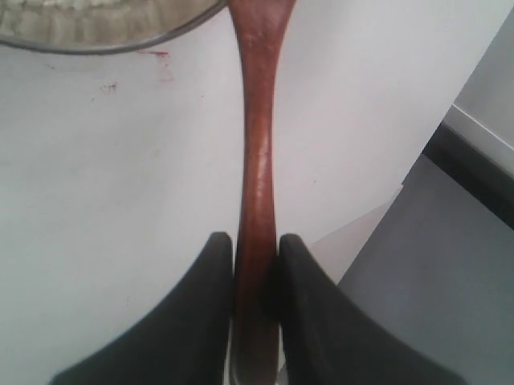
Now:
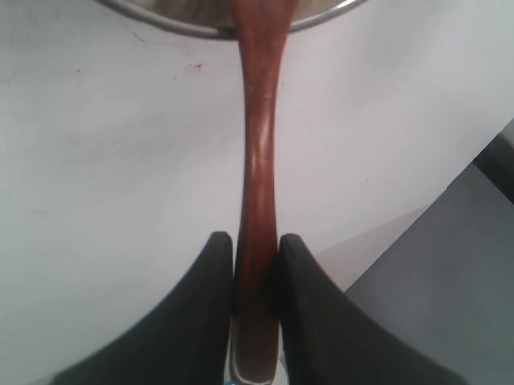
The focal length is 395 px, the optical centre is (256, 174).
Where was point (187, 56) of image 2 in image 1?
[101, 78]
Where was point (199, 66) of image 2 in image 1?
[114, 86]
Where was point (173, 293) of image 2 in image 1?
on the gripper
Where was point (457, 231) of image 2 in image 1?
[419, 221]
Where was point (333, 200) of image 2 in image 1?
[281, 201]
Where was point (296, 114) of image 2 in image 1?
[222, 121]
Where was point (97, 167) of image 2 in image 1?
[31, 187]
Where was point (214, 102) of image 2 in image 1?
[137, 117]
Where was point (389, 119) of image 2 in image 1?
[315, 119]
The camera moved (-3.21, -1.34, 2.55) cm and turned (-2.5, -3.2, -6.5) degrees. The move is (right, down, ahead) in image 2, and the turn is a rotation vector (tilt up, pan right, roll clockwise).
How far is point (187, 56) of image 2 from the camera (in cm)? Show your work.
Match in image 1: (101, 78)
Lens distortion: small
Corrected for the turn = (101, 78) rotated by (2.5, 3.2, 6.5) degrees = (137, 46)
Shift in x = 137 − 187 = -50 px
Pixels from centre = 137 − 256 = -119 px
Depth = (focal length × move right − pixels from centre × move ahead) ÷ shift = (395 × (-3.21) − (-119) × 2.55) ÷ (-50) = (-1267.95 − (-303.45)) ÷ (-50) = -964.5 ÷ (-50) = 19.3 cm
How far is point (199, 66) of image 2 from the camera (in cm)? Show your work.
Match in image 1: (114, 86)
Lens distortion: small
Corrected for the turn = (114, 86) rotated by (2.5, 3.2, 6.5) degrees = (149, 55)
Shift in x = 149 − 199 = -50 px
Pixels from centre = 149 − 256 = -107 px
Depth = (focal length × move right − pixels from centre × move ahead) ÷ shift = (395 × (-3.21) − (-107) × 2.55) ÷ (-50) = (-1267.95 − (-272.85)) ÷ (-50) = -995.1 ÷ (-50) = 19.9 cm
